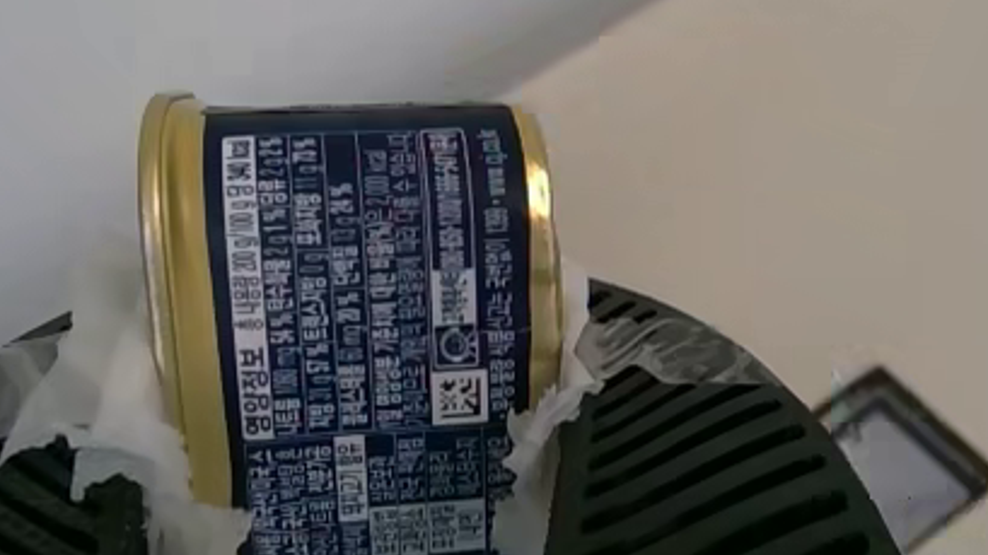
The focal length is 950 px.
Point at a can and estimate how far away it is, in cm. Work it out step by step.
Position in the image: (356, 283)
Edge pixels: (188, 441), (529, 404)
Size in the image = √((529 - 188)² + (441 - 404)²) = 343 px
True size ≈ 3.9 cm
Distance from the camera = focal length · true size / size in the image = 950 · 3.9 / 343 = 10.8 cm
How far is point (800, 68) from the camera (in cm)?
39.6
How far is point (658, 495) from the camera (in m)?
0.092
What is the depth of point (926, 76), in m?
0.376
